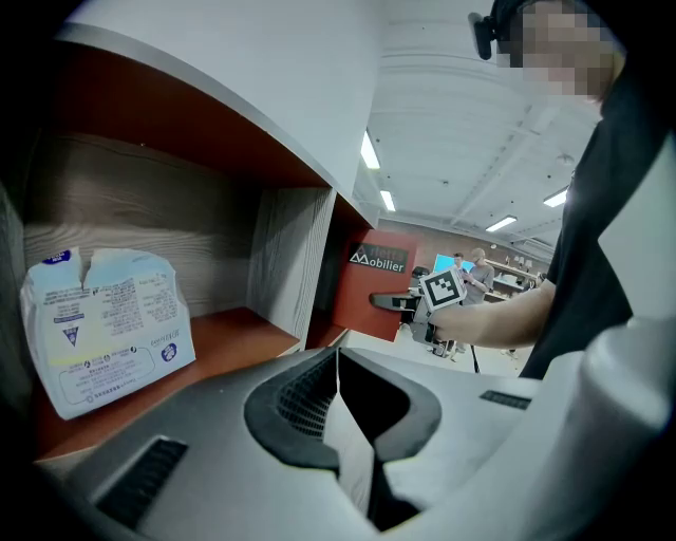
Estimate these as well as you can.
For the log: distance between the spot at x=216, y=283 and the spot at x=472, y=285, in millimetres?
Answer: 2685 mm.
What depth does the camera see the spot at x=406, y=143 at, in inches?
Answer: 71.5 in.
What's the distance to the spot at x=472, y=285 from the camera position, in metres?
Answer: 1.876 m.
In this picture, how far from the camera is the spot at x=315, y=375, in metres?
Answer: 0.081 m.
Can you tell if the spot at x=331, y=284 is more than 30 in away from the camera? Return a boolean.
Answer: False
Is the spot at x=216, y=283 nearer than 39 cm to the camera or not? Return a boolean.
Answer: True
